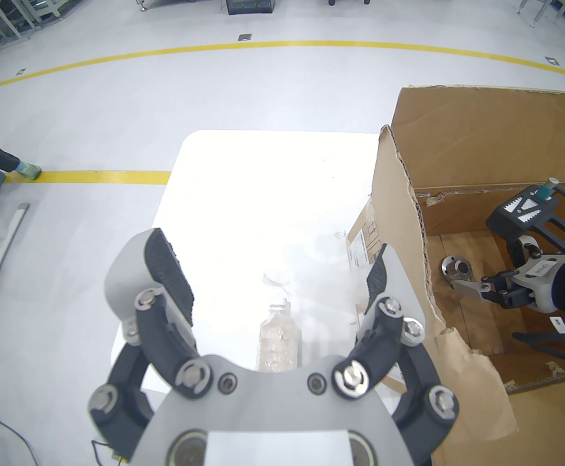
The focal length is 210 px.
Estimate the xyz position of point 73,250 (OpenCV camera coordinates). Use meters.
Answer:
(-1.131, 0.086, 1.120)

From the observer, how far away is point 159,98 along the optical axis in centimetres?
156.6

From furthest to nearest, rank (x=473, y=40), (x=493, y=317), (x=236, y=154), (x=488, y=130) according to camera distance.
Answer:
(x=473, y=40), (x=236, y=154), (x=493, y=317), (x=488, y=130)

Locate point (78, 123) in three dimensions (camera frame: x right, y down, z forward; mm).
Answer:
(-1527, -866, 1522)

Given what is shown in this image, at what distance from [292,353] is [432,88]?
37.0 centimetres

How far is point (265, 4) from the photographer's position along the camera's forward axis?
6.352 ft

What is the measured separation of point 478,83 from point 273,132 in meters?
2.095

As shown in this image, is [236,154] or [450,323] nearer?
[450,323]

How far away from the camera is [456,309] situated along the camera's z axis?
35.2 cm

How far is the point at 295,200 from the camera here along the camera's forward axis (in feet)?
1.500

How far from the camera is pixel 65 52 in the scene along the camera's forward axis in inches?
80.06

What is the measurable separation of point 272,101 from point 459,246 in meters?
1.509

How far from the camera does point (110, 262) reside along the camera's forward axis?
1.082 meters

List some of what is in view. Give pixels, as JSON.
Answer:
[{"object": "torn box wall", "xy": [405, 218]}, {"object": "clear plastic bottle", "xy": [278, 335]}]

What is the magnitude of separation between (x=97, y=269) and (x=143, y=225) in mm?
324

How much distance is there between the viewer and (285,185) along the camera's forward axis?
0.473 m

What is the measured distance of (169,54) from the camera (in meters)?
1.800

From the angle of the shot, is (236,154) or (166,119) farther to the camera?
(166,119)
